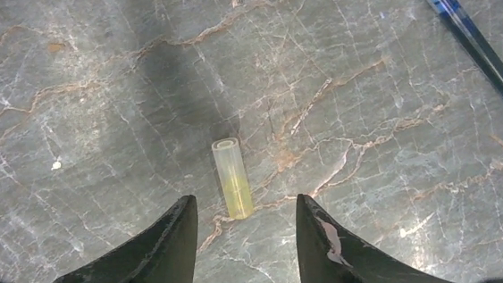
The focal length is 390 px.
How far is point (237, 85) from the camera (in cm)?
17.5
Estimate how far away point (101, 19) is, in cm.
15.4
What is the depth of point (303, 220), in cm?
12.8
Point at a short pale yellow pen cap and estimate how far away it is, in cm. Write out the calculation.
Position in the image: (232, 177)
Endpoints: (224, 138), (242, 219)
Apparent span = sqrt((242 - 224)^2 + (219 - 138)^2) = 83 px
Physical span: about 4.0 cm
Distance = focal length * physical span / apparent span = 390 * 4.0 / 83 = 18.8 cm
